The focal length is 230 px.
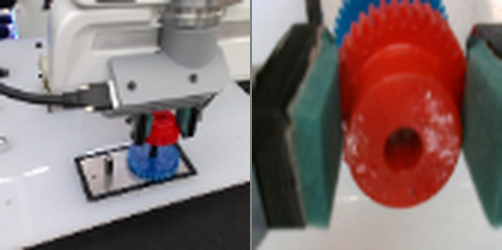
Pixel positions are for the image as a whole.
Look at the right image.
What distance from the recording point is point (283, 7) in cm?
23.0

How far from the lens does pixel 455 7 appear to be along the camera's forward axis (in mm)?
218

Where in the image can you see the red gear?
(399, 117)

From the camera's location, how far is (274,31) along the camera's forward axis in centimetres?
23.6
